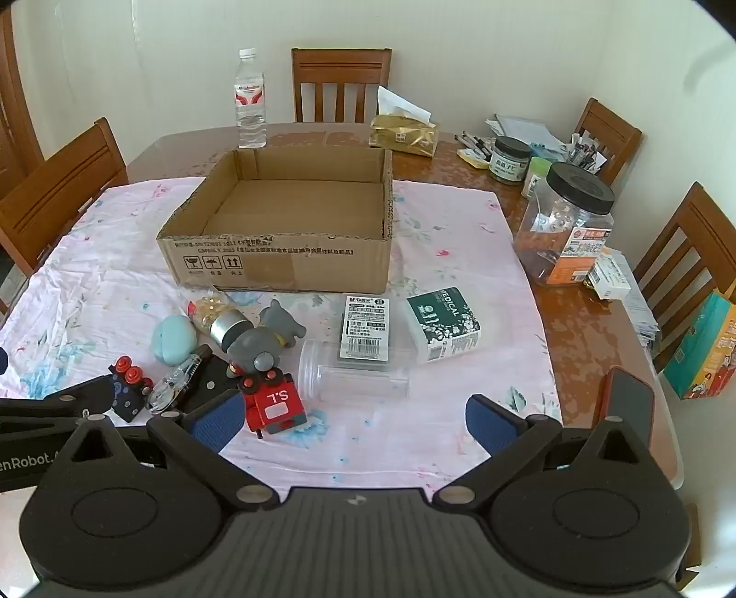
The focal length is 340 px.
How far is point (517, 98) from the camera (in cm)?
114.2
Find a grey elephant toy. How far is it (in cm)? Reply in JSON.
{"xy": [265, 338], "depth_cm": 28.2}
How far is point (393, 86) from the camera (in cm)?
116.9
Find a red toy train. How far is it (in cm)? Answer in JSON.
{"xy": [274, 403], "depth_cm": 26.3}
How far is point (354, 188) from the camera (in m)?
0.504
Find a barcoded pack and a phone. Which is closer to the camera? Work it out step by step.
Barcoded pack: pixel (366, 329), depth ≈ 33.4 cm
Phone: pixel (630, 405), depth ≈ 27.3 cm
Compare the depths: 27.3 < 33.4
Answer: phone
